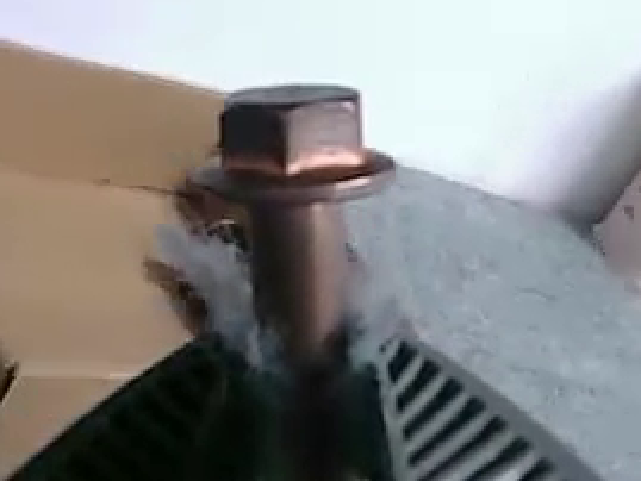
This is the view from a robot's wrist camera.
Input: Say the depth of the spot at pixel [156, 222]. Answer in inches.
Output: 16.6
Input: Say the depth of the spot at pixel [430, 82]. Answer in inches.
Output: 23.0
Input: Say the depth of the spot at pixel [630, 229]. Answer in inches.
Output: 26.0
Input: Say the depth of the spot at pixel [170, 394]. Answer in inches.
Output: 4.6
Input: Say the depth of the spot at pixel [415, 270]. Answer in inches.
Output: 20.2
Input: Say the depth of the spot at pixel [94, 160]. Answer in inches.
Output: 16.2
